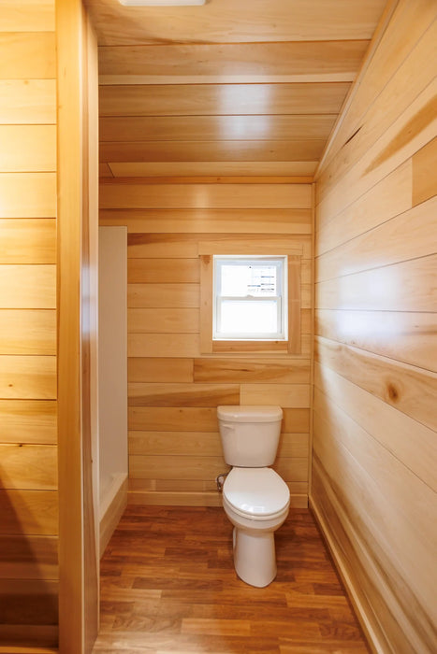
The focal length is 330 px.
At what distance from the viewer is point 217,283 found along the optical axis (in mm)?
2332

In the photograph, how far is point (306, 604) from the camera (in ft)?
4.91

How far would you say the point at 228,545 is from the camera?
1877mm

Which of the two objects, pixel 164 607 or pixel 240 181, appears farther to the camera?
pixel 240 181

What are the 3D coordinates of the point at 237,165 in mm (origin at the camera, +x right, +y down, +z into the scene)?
(118, -1018, 2066)

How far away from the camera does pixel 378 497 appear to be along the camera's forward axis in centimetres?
124

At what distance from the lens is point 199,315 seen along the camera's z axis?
87.0 inches

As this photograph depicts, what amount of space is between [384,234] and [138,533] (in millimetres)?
2079

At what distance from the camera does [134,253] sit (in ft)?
7.26

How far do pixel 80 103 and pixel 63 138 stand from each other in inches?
5.4

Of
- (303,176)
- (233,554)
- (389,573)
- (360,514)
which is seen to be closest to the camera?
(389,573)

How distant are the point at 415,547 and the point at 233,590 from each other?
0.98 meters

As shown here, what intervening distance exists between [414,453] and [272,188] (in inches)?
69.6

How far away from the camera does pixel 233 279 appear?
7.66 ft

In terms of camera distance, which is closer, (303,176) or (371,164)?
(371,164)

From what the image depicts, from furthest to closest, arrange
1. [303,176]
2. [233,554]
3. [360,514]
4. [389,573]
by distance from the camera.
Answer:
[303,176] → [233,554] → [360,514] → [389,573]

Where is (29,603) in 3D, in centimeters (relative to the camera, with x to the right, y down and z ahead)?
(-72, 105, 125)

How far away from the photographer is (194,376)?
2234mm

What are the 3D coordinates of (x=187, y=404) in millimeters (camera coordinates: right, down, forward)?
(-211, 528, 2240)

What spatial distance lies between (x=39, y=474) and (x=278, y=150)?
203 centimetres

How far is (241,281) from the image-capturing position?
7.66ft

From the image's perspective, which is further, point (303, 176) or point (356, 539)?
point (303, 176)

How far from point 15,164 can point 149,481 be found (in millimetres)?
1988
